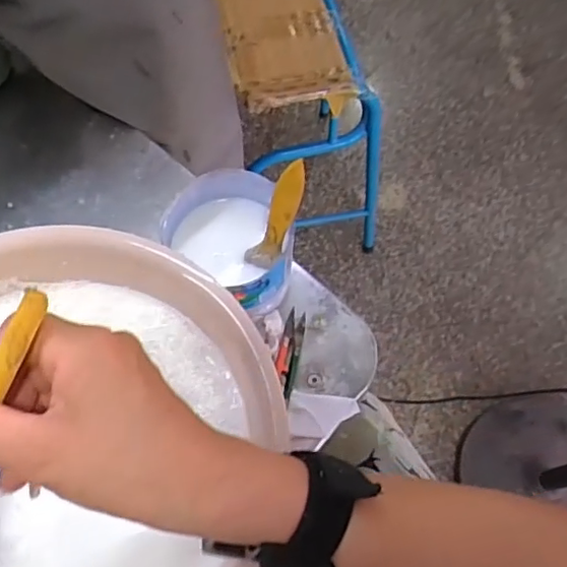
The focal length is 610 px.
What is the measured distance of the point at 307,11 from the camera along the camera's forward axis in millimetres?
1014

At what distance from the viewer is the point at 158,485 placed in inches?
9.57

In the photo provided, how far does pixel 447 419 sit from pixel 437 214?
48.6 cm

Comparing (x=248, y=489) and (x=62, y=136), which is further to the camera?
(x=62, y=136)

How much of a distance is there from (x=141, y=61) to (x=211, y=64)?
9.2 centimetres

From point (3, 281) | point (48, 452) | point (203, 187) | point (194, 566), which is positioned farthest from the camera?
point (203, 187)

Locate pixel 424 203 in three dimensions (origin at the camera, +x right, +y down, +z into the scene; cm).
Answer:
(33.9, -19.2, 145.6)

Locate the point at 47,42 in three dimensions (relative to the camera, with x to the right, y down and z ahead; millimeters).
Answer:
(-217, -222, 556)

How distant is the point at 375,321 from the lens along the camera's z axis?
1.322 m

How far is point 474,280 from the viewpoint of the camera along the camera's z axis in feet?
4.501

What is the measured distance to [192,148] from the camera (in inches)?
28.60

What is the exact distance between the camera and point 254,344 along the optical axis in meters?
0.409

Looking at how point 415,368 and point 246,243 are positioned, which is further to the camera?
point 415,368

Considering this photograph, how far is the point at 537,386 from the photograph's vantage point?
1244mm

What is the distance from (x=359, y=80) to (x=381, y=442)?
599mm

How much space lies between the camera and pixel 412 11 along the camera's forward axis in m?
1.737

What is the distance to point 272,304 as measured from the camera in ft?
1.735

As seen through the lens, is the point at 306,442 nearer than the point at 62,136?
Yes

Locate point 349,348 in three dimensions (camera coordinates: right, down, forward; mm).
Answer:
(58, 57, 533)

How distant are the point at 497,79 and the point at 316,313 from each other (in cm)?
134.0

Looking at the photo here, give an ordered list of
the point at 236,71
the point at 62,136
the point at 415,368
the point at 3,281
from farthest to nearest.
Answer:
the point at 415,368 → the point at 236,71 → the point at 62,136 → the point at 3,281

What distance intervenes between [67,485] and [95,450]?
0.017 meters

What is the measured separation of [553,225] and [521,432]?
0.520 meters
